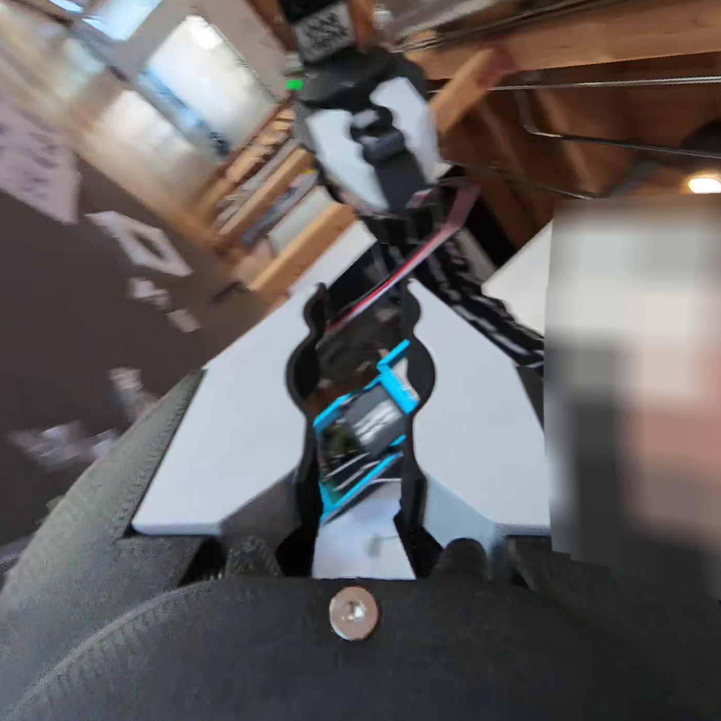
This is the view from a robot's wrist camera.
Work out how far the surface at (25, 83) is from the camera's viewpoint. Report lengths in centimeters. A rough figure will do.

400 cm.

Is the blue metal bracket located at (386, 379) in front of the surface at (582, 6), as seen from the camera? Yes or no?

Yes.

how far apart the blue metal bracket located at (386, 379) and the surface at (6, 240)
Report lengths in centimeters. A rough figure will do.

47 cm.

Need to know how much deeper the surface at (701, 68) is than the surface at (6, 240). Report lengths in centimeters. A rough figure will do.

164 cm.

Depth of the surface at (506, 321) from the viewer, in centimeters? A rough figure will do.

55 cm.

